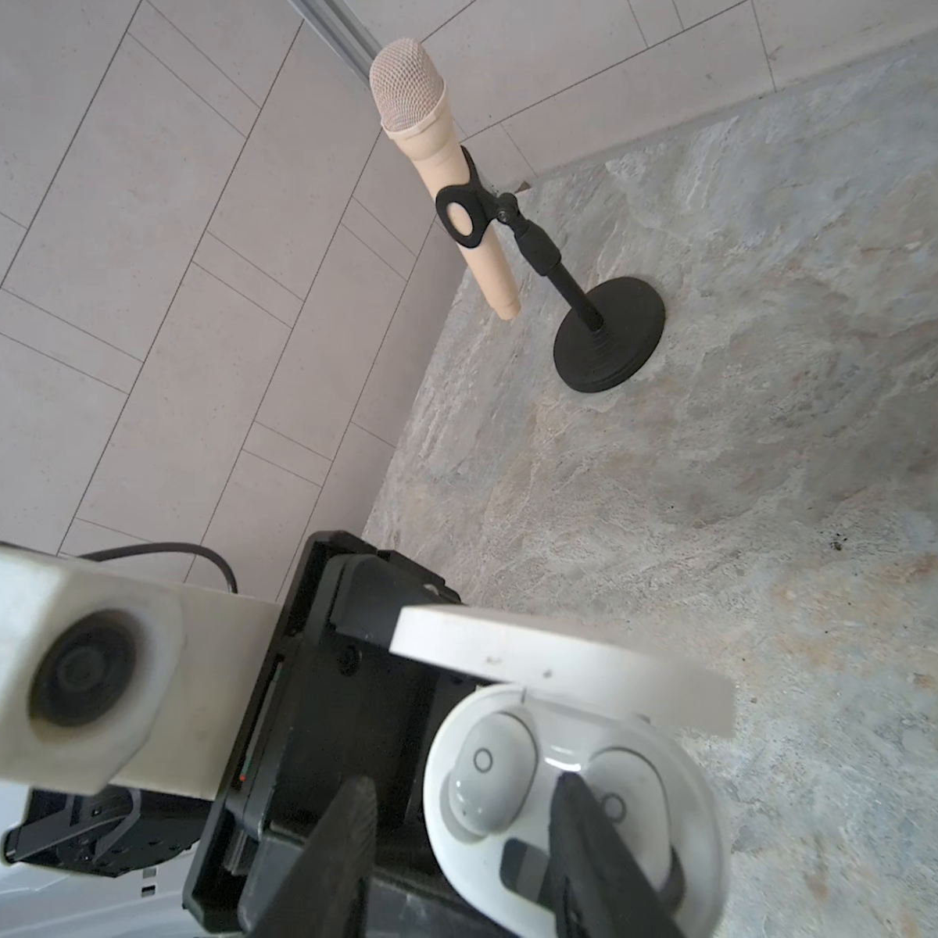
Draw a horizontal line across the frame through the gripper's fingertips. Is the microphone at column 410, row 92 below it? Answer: no
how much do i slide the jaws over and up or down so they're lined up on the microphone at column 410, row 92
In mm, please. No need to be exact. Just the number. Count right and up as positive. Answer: (-34, +155)
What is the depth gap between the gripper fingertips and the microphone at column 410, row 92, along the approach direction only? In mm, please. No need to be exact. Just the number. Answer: 351
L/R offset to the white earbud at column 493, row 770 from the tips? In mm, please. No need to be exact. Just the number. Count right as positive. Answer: +6
